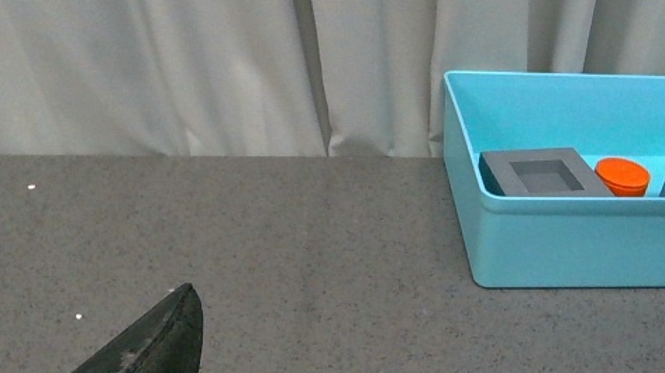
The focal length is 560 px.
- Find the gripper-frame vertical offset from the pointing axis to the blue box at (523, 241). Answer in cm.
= down by 18.8
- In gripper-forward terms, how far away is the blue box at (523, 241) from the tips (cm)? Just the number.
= 28.8
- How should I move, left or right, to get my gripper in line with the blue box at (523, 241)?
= right
